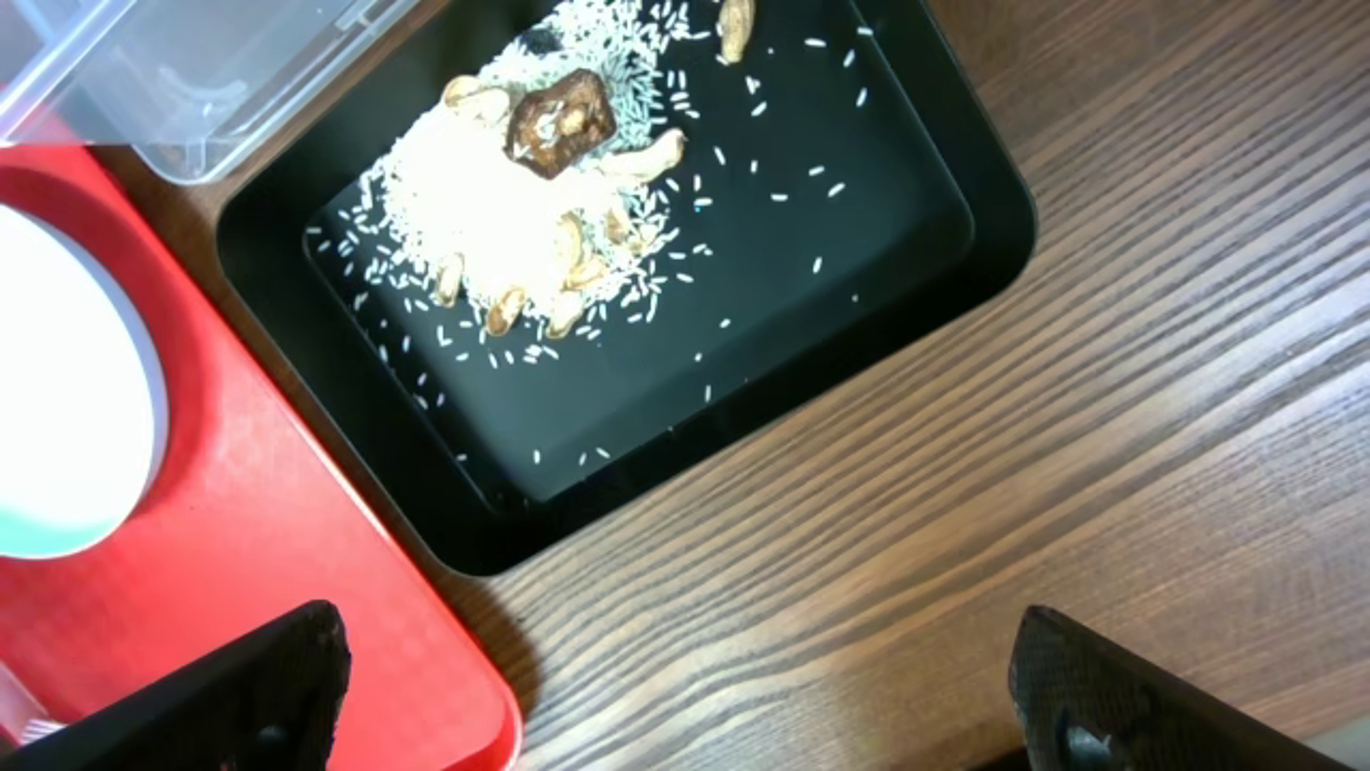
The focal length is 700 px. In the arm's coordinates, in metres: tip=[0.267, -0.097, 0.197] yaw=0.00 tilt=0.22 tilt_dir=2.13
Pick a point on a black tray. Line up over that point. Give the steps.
Black tray: pixel (921, 236)
Spot straight below the gripper: (737, 349)
Offset right in the image ≈ 0.071 m
Offset up in the image ≈ 0.048 m
Image right, in the arm's axes = (cos(yaw), sin(yaw)) = (cos(0.00), sin(0.00)) = (1.000, 0.000)
Image up, in the arm's axes = (-sin(yaw), cos(yaw)) = (0.000, 1.000)
Move = offset right × image right + offset up × image up = 0.071 × (1.000, 0.000) + 0.048 × (0.000, 1.000) = (0.071, 0.048) m
Goal = tip + move = (0.267, -0.097) + (0.071, 0.048) = (0.338, -0.049) m
Length of the move = √(0.071² + 0.048²) = 0.086 m
Lined up before moving (within 0.02 m)? 0.086 ≥ 0.02, so no
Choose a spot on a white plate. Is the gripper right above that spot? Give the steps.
White plate: pixel (82, 386)
Spot straight below the gripper: (737, 349)
Offset right in the image ≈ -0.326 m
Offset up in the image ≈ -0.028 m
Image right, in the arm's axes = (cos(yaw), sin(yaw)) = (cos(0.00), sin(0.00)) = (1.000, 0.000)
Image up, in the arm's axes = (-sin(yaw), cos(yaw)) = (0.000, 1.000)
Move = offset right × image right + offset up × image up = -0.326 × (1.000, 0.000) + (-0.028) × (0.000, 1.000) = (-0.326, -0.028) m
Goal = tip + move = (0.267, -0.097) + (-0.326, -0.028) = (-0.059, -0.125) m
Length of the move = √((-0.326)² + (-0.028)²) = 0.327 m
Lined up (within 0.02 m)? 0.327 ≥ 0.02, so no
